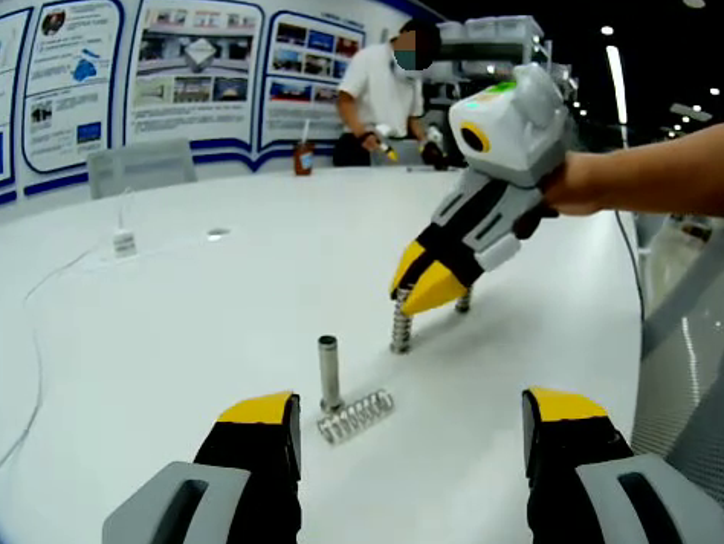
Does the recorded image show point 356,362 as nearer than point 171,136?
Yes

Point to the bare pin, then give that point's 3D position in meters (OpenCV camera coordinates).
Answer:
(330,375), at (-0.020, 0.062, 0.189)

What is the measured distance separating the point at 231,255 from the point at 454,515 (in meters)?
0.403

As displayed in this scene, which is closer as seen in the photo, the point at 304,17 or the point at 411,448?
the point at 411,448

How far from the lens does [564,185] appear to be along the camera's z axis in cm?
20.0

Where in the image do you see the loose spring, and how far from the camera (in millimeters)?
(356,416), 197 millimeters

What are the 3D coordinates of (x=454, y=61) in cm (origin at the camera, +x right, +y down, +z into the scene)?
(85.9, -206.4, 260.3)

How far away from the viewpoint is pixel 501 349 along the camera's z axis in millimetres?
268

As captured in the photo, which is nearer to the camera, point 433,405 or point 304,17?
point 433,405

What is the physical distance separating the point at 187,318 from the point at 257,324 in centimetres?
7.6

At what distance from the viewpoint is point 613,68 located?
2.617 metres

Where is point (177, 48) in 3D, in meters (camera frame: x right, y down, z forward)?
(-1.260, -1.377, 1.468)

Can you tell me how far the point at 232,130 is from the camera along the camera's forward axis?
203.4cm

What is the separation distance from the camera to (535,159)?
0.182 metres

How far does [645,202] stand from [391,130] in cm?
143.2

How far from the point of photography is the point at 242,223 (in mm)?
565

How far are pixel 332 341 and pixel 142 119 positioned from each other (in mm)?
2183

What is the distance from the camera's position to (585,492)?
0.045m

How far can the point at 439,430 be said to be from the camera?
0.625 feet
